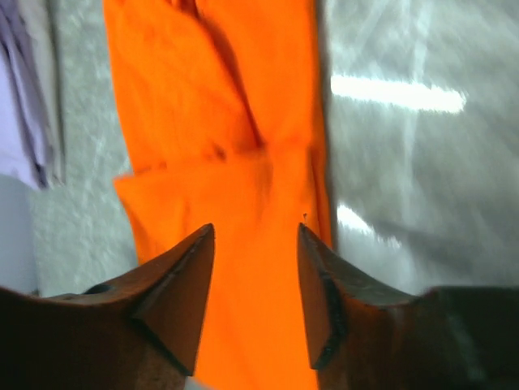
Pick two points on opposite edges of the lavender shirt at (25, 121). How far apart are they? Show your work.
Actual span ≈ 18.4 cm
Edges: (25, 31), (25, 182)
Apparent span = 182 - 31 = 151 px
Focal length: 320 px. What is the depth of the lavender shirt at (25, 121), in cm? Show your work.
Distance from the camera = focal length · actual span / apparent span = 320 · 18.4 / 151 = 39.0 cm
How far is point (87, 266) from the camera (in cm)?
42.6
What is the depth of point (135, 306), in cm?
6.4
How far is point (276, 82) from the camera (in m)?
0.170
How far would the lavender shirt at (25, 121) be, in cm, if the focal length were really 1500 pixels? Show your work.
Distance from the camera = focal length · actual span / apparent span = 1500 · 18.4 / 151 = 182.8 cm
